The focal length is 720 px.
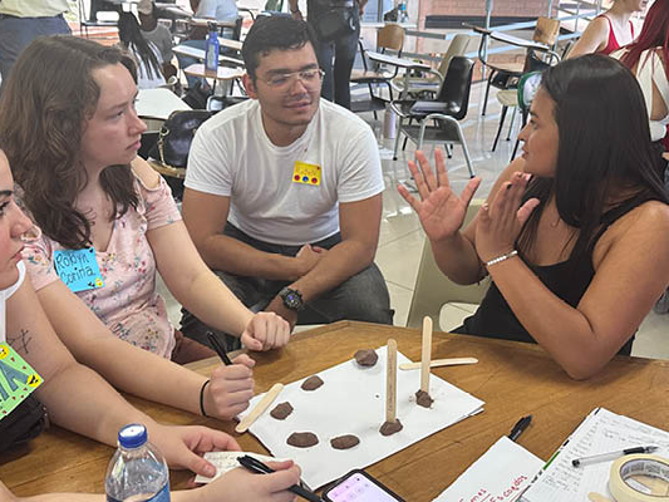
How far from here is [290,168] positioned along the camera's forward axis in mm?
2369

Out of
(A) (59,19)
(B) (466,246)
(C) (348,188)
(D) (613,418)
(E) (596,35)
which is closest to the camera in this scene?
(D) (613,418)

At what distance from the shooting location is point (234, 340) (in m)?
2.10

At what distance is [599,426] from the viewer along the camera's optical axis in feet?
4.06

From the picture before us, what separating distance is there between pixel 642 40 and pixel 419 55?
4.66 metres

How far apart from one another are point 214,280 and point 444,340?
2.03ft

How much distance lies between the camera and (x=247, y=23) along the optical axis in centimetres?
799

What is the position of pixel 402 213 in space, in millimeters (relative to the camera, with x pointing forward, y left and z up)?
(4531, -427, 233)

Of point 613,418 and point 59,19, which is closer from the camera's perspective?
point 613,418

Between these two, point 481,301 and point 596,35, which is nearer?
point 481,301

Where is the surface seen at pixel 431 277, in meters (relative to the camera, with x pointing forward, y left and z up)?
(2.21, -0.30, -0.08)

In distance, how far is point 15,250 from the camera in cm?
104

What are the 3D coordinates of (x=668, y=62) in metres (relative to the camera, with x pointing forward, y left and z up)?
(3.09, -1.44, 0.81)

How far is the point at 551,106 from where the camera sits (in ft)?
5.21

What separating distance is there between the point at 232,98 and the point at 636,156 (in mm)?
3660

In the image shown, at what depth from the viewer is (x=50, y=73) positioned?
1608mm

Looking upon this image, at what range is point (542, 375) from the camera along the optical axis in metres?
1.40

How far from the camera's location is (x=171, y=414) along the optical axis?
4.27 ft

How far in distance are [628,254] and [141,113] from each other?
2.65 m

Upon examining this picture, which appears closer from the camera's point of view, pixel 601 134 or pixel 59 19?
pixel 601 134

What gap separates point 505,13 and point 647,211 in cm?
871

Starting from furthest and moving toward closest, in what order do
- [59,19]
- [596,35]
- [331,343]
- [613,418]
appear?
1. [59,19]
2. [596,35]
3. [331,343]
4. [613,418]

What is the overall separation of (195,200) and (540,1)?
8514 millimetres
